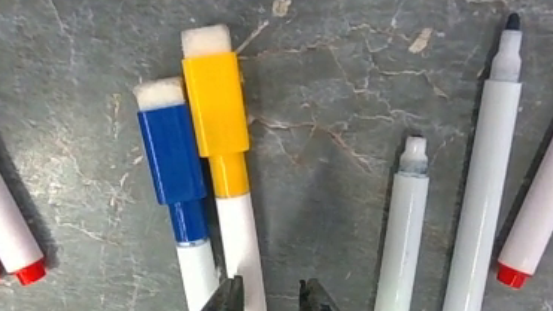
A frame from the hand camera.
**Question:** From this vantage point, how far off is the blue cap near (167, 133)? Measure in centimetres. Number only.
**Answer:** 14.1

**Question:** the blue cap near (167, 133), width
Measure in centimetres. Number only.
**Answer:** 1.2

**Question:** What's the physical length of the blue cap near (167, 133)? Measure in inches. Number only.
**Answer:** 1.4

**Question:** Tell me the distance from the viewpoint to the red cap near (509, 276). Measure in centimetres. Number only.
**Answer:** 15.7

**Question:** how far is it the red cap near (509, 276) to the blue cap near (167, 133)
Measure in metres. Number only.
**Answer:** 0.097

